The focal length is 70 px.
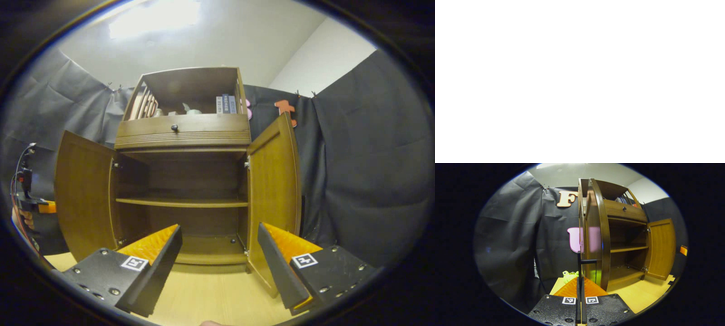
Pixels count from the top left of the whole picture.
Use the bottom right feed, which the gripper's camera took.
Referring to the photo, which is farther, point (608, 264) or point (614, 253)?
point (614, 253)

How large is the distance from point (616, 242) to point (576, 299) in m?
0.790

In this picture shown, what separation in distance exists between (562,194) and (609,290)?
1.234 metres

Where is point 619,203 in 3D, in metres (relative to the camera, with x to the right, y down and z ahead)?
(0.270, -0.330, 0.354)

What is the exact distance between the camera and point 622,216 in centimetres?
34.5

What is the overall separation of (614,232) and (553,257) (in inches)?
27.44

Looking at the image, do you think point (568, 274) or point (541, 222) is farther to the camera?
point (541, 222)

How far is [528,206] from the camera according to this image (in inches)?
14.46

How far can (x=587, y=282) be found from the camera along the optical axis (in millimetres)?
109

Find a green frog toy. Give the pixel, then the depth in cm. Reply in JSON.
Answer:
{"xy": [570, 274], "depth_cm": 44.0}

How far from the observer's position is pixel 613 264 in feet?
2.423

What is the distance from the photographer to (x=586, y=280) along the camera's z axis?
0.385 feet

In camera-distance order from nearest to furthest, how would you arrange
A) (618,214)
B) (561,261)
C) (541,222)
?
(618,214) < (541,222) < (561,261)

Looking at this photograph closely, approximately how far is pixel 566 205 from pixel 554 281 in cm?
95.9

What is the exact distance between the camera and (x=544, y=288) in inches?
21.50

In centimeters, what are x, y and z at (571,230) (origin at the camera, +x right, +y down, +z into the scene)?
(-8.4, -17.4, 73.4)

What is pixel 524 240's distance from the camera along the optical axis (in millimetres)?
371

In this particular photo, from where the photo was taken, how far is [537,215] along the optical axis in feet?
1.543
